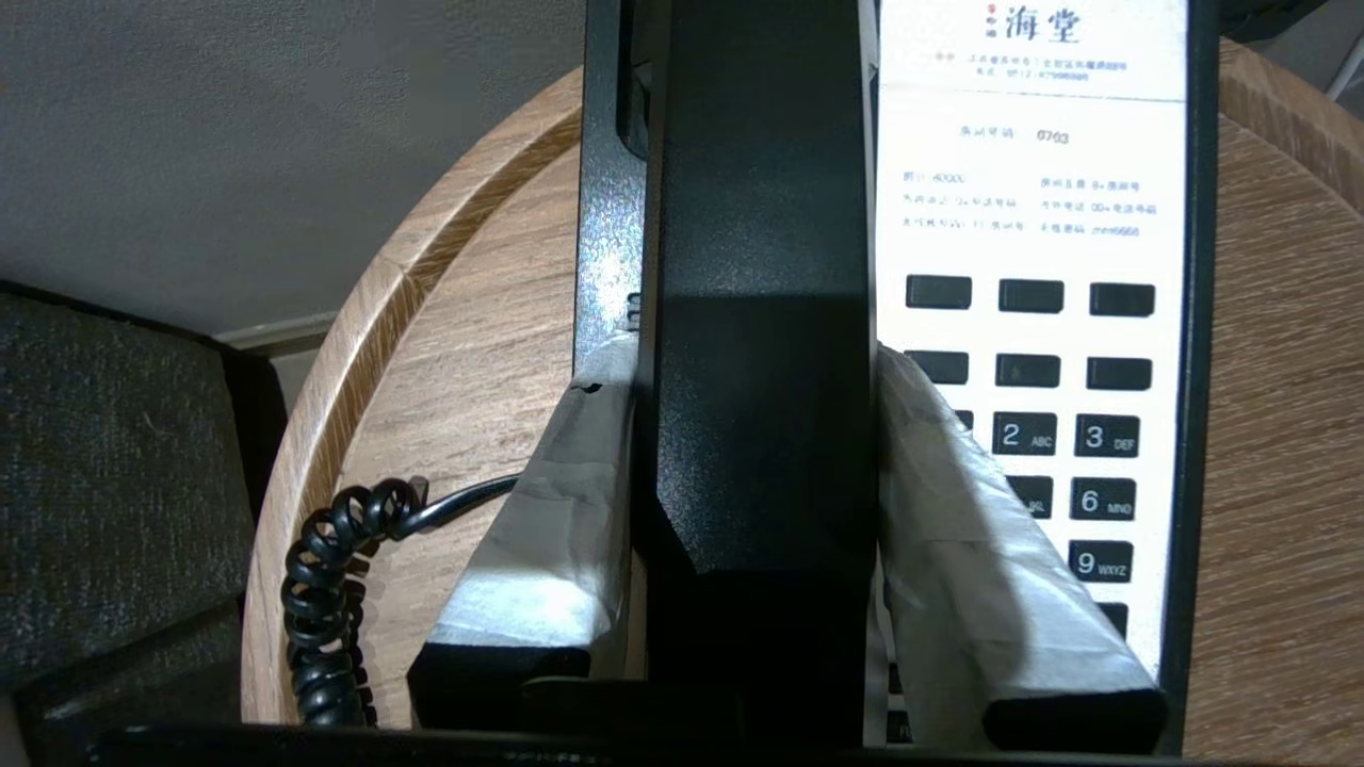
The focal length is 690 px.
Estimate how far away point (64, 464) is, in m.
0.47
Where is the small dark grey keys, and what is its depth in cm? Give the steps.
Pixel: (1023, 433)
Edges: (994, 432), (1055, 435)
Apparent size = √((1055 - 994)² + (435 - 432)²) = 61 px
True size ≈ 1.5 cm
Distance = focal length · true size / apparent size = 690 · 1.5 / 61 = 17.0 cm
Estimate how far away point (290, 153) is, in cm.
40.9
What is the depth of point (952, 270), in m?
0.16
